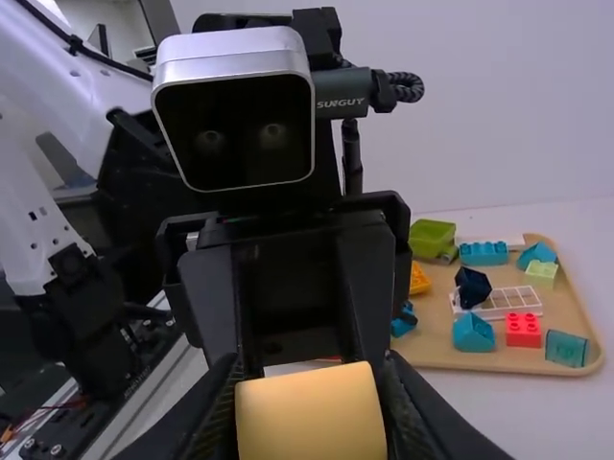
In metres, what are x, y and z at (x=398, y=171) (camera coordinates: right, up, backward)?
(0.173, 0.121, -0.720)

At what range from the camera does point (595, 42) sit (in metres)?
0.542

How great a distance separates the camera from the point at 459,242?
0.611m

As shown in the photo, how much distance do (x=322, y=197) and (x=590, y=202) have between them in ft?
2.171

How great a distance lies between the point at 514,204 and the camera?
0.682 m

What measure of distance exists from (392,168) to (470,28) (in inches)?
10.10

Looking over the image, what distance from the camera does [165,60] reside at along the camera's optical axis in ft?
0.320

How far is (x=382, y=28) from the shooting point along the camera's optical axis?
0.613 meters

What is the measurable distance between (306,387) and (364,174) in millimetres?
686

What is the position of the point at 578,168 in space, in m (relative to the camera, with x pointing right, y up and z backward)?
(0.454, 0.111, -0.624)

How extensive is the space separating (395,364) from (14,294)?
39.9 cm

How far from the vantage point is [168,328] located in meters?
0.509

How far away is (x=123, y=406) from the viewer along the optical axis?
0.419 meters

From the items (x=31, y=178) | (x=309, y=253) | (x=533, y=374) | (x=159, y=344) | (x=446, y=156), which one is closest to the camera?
(x=309, y=253)

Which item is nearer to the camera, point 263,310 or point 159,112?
point 159,112

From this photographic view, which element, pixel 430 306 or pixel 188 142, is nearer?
pixel 188 142

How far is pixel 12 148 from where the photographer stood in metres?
0.325
